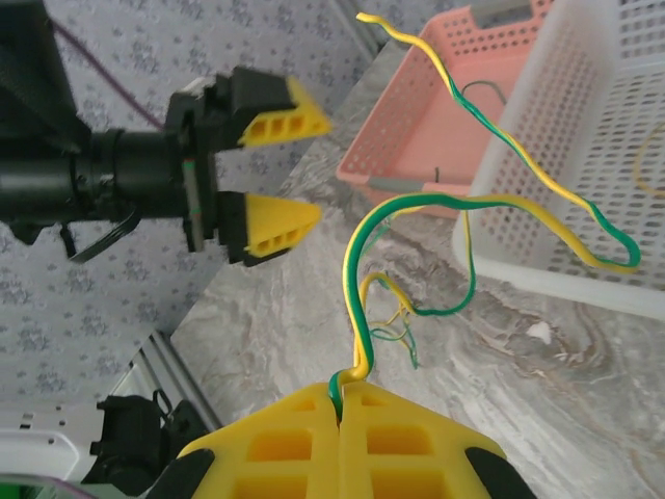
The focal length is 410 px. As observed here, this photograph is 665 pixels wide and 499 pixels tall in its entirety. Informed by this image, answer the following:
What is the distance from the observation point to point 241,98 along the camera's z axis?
0.221 metres

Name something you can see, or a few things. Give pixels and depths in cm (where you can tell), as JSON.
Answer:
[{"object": "white basket", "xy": [582, 115], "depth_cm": 42.7}, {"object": "green-and-yellow cable", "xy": [358, 261]}]

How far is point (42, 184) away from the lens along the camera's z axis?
0.226 m

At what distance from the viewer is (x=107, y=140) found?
239 millimetres

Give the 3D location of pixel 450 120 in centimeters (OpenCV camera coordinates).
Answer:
(16.4, -18.3, 57.0)

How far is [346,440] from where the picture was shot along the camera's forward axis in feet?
0.217

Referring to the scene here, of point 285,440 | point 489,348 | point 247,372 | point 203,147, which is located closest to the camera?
point 285,440

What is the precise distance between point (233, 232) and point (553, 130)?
0.331m

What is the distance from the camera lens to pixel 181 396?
614mm

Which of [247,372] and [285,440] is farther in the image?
[247,372]

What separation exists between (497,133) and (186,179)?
0.274 metres

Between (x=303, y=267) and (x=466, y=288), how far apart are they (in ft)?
0.825

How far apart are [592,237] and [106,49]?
0.678 m

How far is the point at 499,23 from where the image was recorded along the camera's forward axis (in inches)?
20.94

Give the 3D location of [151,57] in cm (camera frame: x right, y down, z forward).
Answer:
(-28.6, -30.1, 62.9)

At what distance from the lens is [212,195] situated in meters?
0.250

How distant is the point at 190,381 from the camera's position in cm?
62.0

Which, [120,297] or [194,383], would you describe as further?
[120,297]
